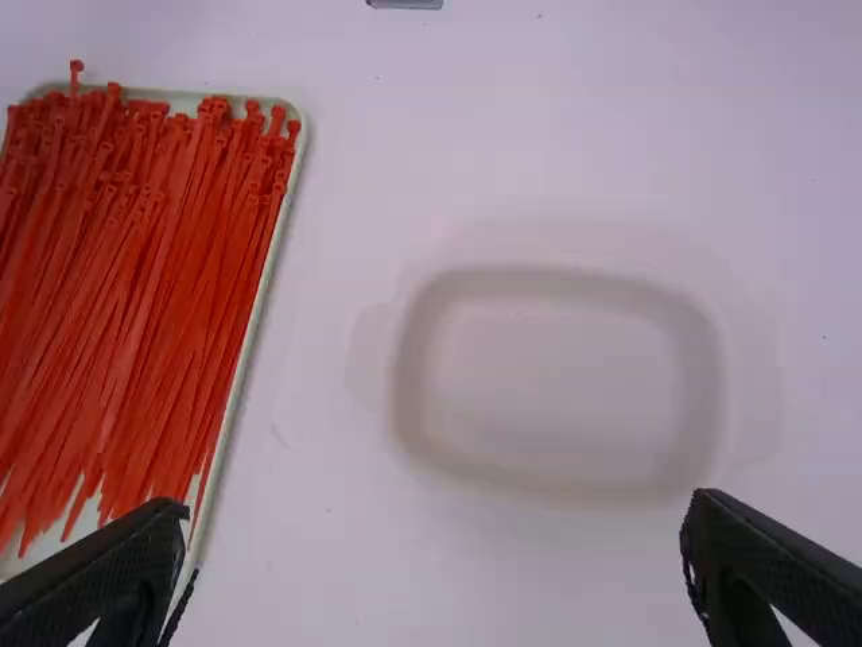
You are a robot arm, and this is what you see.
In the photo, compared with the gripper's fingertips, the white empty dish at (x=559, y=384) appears higher.
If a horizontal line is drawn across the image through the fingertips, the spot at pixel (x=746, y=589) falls below it.
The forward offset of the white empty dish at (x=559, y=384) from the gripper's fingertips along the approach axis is 8.4 inches.
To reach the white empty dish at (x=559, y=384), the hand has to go right.
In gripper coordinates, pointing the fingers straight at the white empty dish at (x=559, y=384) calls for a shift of 3.1 inches to the right and 4.1 inches down.
